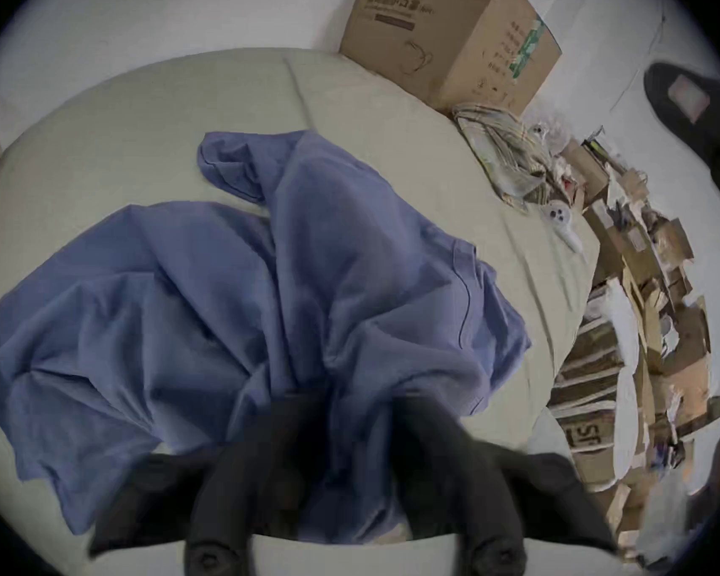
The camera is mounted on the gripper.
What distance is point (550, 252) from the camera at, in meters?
0.33 m
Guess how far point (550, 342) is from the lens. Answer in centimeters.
22 cm
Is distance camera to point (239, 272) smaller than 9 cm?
nope
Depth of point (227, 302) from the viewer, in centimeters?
13 cm
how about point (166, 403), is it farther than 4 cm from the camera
yep
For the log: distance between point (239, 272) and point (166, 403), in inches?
4 in
